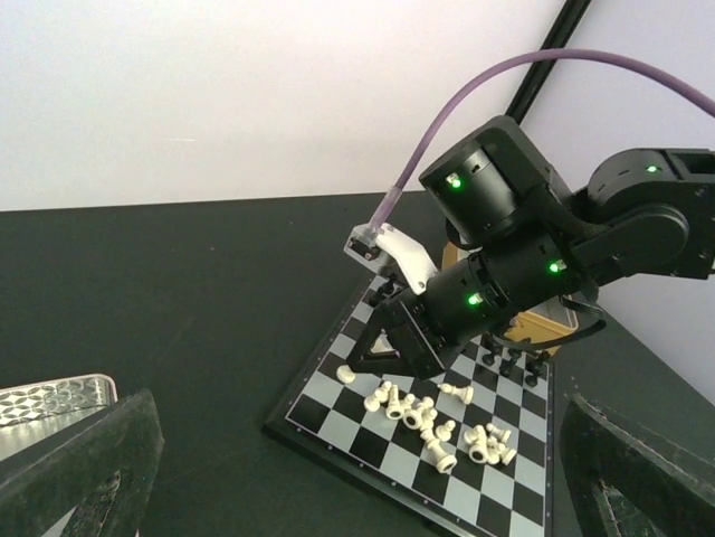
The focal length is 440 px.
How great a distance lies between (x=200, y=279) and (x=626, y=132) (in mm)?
725

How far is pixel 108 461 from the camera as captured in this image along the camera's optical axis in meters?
0.077

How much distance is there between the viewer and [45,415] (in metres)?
0.337

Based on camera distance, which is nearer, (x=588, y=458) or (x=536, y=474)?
(x=588, y=458)

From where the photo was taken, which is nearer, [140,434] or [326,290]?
[140,434]

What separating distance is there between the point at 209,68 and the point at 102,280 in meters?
0.277

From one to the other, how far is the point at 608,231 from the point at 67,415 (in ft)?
1.342

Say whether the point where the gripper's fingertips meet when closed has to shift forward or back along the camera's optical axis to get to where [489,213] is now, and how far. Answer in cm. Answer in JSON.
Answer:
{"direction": "forward", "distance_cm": 18.2}

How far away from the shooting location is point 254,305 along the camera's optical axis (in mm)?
503

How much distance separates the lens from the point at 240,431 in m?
0.388

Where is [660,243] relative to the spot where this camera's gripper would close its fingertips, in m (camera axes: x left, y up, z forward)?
(-0.162, 0.048, 0.139)

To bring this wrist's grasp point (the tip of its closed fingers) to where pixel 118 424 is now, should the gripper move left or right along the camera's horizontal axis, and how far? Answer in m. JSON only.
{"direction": "left", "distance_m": 0.045}

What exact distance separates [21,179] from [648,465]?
0.624 m

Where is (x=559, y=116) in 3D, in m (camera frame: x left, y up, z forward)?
(-0.380, 0.293, 0.830)

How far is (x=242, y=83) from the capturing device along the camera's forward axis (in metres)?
0.558

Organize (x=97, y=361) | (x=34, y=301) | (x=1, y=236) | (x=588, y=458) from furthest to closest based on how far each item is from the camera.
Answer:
(x=1, y=236) > (x=34, y=301) > (x=97, y=361) > (x=588, y=458)

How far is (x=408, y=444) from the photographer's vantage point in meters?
0.413

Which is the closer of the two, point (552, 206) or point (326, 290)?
point (552, 206)

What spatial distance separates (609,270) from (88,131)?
544 mm

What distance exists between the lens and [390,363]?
1.172ft

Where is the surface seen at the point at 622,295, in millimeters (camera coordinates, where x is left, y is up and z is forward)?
(-471, -45, 778)

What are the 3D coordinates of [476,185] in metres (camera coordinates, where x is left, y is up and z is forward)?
(-0.073, 0.053, 0.274)

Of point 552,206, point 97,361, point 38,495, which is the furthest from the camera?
point 97,361

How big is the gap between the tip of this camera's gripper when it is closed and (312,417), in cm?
32.7

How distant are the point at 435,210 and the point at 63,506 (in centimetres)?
80.4

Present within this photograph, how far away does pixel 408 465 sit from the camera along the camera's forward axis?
396 millimetres

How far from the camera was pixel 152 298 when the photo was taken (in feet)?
1.531
